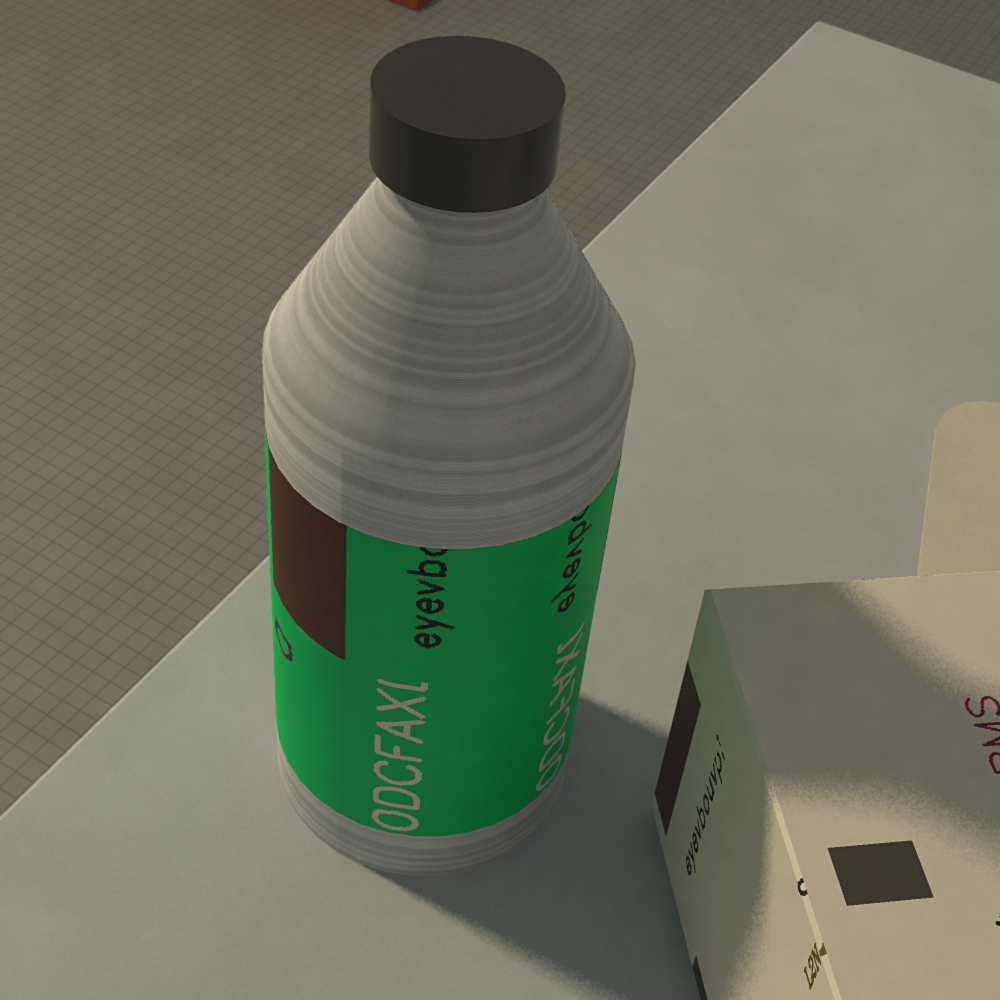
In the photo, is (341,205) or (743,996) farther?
(341,205)

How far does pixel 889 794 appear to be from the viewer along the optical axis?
0.903ft

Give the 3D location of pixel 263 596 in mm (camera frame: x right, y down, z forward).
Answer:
(-58, 24, 396)

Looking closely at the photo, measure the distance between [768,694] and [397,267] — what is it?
103 millimetres

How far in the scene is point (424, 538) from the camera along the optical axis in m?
0.27

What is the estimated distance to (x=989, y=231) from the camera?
53.2cm

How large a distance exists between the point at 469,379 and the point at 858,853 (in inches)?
3.99

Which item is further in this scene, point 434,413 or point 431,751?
point 431,751

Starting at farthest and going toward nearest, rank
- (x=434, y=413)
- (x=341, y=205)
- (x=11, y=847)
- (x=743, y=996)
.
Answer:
(x=341, y=205)
(x=11, y=847)
(x=743, y=996)
(x=434, y=413)

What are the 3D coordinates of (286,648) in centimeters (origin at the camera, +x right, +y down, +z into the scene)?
(-4.2, 2.9, 31.6)

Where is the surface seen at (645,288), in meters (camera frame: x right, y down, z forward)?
(0.045, -0.065, 0.496)

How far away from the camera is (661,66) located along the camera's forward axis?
2.24 metres

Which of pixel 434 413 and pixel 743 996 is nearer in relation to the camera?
pixel 434 413

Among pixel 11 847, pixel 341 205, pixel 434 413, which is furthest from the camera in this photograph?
pixel 341 205

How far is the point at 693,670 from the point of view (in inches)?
12.51

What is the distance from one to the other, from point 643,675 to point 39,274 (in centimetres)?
155.7

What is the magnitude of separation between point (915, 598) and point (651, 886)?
3.47 inches

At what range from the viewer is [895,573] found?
0.42 m

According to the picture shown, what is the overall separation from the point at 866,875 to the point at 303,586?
4.36 inches

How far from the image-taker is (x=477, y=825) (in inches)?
13.14

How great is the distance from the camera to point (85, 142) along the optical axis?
2005mm

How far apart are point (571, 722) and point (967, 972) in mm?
109

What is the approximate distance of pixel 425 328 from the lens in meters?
0.25
